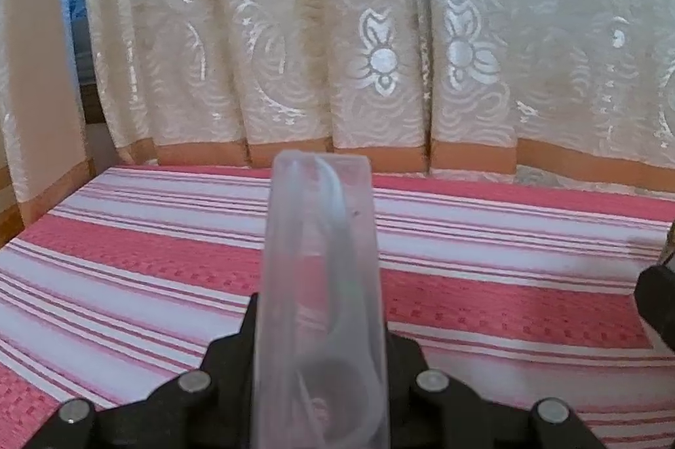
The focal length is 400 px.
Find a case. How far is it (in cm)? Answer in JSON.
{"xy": [318, 314], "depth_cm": 7.4}
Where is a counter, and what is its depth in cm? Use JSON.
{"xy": [128, 281], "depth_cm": 27.0}
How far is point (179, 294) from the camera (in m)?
0.257
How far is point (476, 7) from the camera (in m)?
0.287
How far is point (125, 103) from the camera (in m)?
0.445
